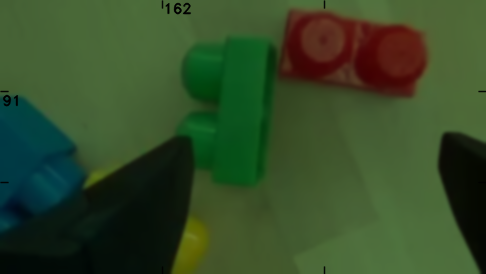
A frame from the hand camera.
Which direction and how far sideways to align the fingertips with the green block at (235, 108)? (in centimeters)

It's 2.6 cm left.

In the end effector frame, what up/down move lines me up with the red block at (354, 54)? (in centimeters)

About 0.4 cm up.

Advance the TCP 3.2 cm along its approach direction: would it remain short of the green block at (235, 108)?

Yes.

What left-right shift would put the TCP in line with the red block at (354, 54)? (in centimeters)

2.4 cm right, approximately.

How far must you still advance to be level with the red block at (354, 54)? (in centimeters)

8.3 cm more.

